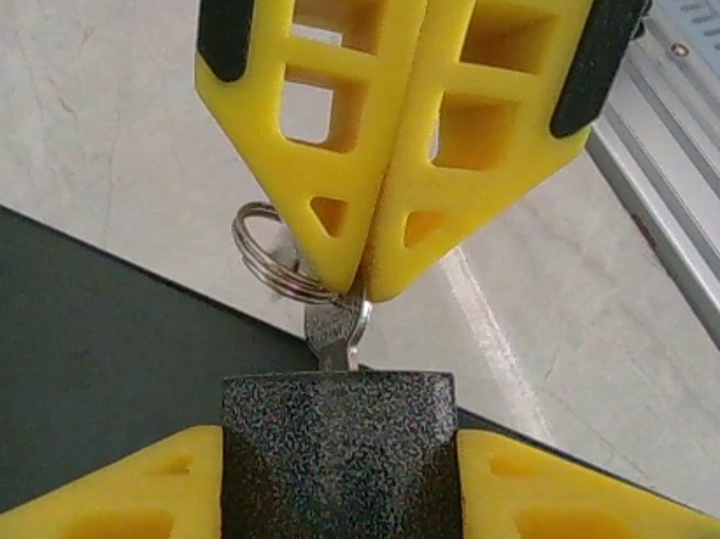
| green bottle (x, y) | not visible |
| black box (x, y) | (340,499) |
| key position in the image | (340,324) |
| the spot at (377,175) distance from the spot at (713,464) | 26.8 cm |
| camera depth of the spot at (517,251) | 32.9 cm |
